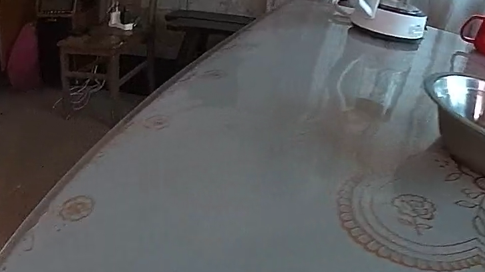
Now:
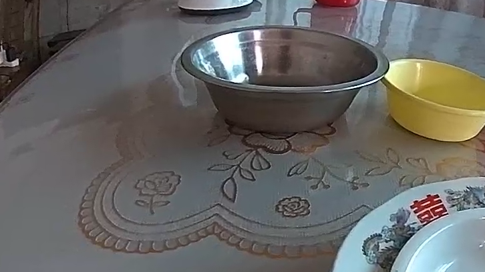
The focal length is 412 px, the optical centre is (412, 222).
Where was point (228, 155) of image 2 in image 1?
[468, 194]
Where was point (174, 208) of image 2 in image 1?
[438, 233]
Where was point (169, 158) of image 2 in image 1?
[415, 183]
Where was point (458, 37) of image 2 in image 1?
out of view
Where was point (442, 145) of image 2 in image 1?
out of view
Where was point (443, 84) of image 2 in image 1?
out of view
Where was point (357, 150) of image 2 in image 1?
out of view
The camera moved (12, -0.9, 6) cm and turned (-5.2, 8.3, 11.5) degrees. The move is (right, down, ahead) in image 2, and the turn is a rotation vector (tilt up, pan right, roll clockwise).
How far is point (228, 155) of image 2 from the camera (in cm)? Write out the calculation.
Match in image 1: (468, 194)
Lens distortion: too large to triangulate
Estimated depth ~ 26.8 cm
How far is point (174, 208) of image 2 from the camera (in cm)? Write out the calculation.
Match in image 1: (438, 233)
Lens distortion: too large to triangulate
Estimated depth ~ 21.9 cm
